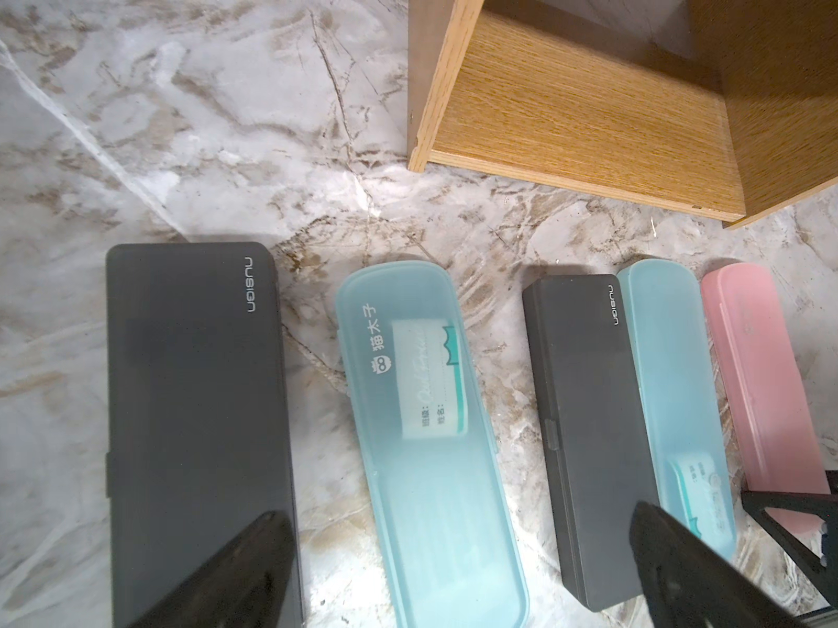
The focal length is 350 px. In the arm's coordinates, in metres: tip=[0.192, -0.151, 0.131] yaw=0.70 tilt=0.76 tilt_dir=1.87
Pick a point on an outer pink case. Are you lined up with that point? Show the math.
Outer pink case: at (759, 371)
Where the gripper would land if lowered vertically: (395, 467)
Gap right in the picture ≈ 0.303 m
Gap up in the picture ≈ 0.059 m
Picture right, in the arm's axes = (cos(yaw), sin(yaw)) = (cos(0.70), sin(0.70)) = (0.765, 0.644)
Picture up, in the arm's axes = (-sin(yaw), cos(yaw)) = (-0.644, 0.765)
Move = gap right × picture right + gap up × picture up = 0.303 × (0.765, 0.644) + 0.059 × (-0.644, 0.765) = (0.194, 0.240) m
Goal = tip + move = (0.192, -0.151) + (0.194, 0.240) = (0.386, 0.089) m
Distance to move = √(0.194² + 0.240²) = 0.309 m
Lined up (within 0.02 m)? 0.309 ≥ 0.02, so no
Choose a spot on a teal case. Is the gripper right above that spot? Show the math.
Teal case: at (424, 430)
Where the gripper would land if lowered vertically: (395, 467)
Gap right in the picture ≈ 0.015 m
Gap up in the picture ≈ 0.018 m
Picture right, in the arm's axes = (cos(yaw), sin(yaw)) = (cos(0.70), sin(0.70)) = (0.765, 0.644)
Picture up, in the arm's axes = (-sin(yaw), cos(yaw)) = (-0.644, 0.765)
Move = gap right × picture right + gap up × picture up = 0.015 × (0.765, 0.644) + 0.018 × (-0.644, 0.765) = (0.000, 0.023) m
Goal = tip + move = (0.192, -0.151) + (0.000, 0.023) = (0.192, -0.128) m
Distance to move = √(0.000² + 0.023²) = 0.023 m
Lined up (within 0.02 m)? 0.023 ≥ 0.02, so no
